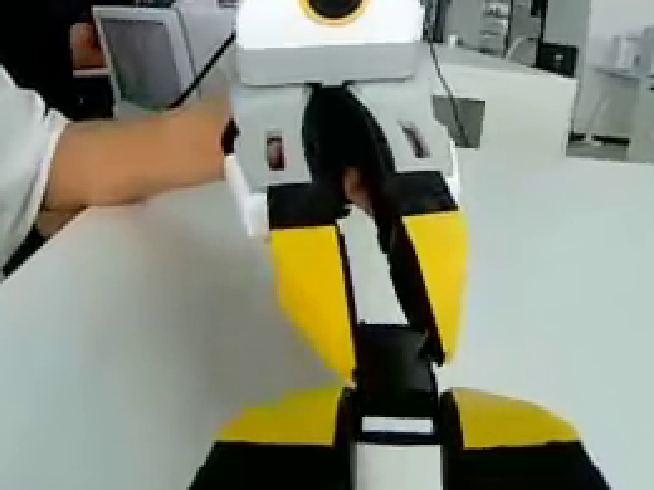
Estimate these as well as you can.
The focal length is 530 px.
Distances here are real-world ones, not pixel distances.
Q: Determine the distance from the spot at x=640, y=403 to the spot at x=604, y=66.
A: Approximately 184.5 inches
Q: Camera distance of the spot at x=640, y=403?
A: Approximately 8.3 inches
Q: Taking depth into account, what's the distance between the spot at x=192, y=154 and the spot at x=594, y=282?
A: Approximately 11.9 inches
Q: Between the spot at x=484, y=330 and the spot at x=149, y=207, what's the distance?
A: Approximately 10.8 inches
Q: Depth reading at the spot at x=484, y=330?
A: Approximately 10.9 inches
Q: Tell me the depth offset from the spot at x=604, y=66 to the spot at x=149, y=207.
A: Approximately -140.4 inches
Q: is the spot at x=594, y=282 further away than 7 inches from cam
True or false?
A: True
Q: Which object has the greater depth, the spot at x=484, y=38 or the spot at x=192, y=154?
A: The spot at x=484, y=38
